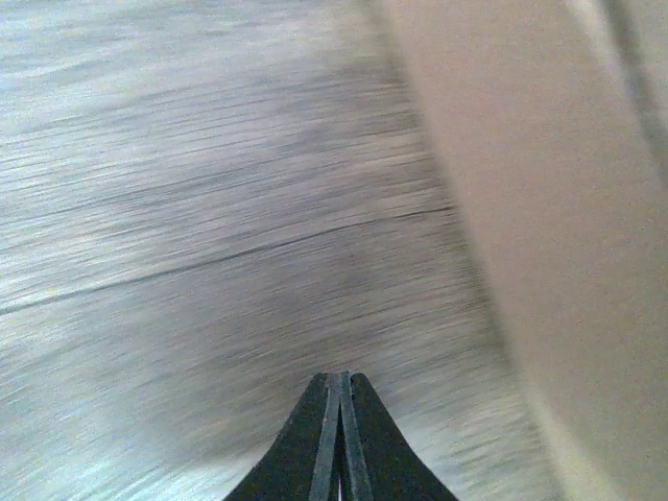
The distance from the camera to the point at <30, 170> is 4.0 in.
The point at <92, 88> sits 4.1 in from the camera.
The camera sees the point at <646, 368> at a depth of 4.7 in.
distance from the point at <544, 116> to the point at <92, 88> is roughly 5.0 in
